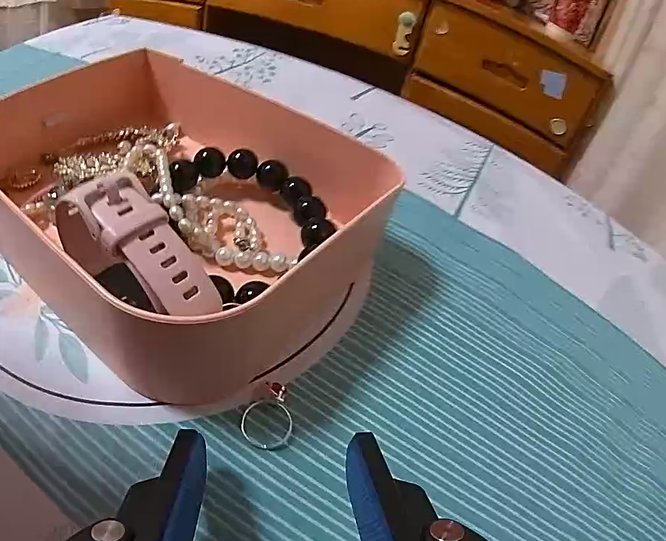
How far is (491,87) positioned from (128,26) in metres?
0.685

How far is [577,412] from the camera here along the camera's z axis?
0.558 ft

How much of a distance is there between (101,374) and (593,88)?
0.913 metres

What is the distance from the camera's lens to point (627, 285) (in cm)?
25.8

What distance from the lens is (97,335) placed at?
0.404 feet

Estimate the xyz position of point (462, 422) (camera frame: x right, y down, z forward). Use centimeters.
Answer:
(4.9, 5.4, 15.4)

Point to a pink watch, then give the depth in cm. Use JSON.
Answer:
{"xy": [145, 243], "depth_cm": 12.9}

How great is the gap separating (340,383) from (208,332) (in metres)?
0.066

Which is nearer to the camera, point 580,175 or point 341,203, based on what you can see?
point 341,203

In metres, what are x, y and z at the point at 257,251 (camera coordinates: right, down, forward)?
(-0.030, -0.008, 0.179)

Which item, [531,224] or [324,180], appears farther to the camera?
[531,224]

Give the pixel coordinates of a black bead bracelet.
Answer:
(277, 176)

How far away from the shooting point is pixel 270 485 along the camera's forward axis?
0.415 feet

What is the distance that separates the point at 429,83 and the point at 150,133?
779mm

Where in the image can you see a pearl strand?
(229, 232)

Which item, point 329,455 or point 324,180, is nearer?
point 329,455

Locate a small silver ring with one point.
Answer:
[266,424]

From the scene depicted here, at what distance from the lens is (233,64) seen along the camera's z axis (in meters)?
0.334

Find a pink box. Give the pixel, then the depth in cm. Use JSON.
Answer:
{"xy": [182, 350], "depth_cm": 11.2}

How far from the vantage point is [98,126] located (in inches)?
8.52

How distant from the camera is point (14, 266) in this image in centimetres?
14.9

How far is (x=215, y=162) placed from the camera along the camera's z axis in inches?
7.74
